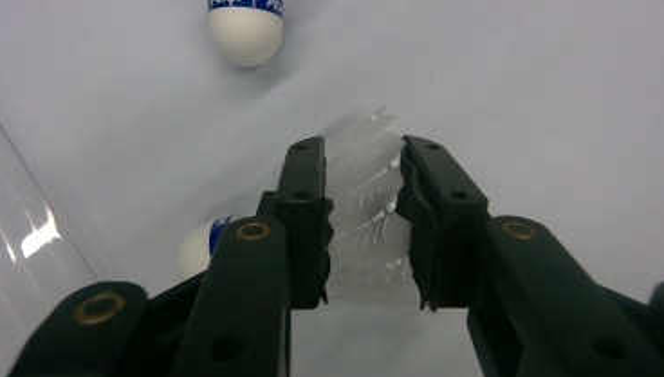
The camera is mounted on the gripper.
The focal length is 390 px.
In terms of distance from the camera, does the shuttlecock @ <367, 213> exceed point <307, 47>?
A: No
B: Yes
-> A
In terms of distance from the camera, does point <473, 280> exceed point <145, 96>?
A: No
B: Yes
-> A
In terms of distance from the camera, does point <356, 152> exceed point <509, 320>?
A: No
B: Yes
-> B
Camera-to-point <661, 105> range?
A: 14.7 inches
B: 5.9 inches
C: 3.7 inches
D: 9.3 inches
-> B
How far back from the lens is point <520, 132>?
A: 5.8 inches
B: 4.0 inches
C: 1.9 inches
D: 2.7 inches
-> A
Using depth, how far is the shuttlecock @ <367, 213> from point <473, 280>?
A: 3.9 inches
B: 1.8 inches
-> B
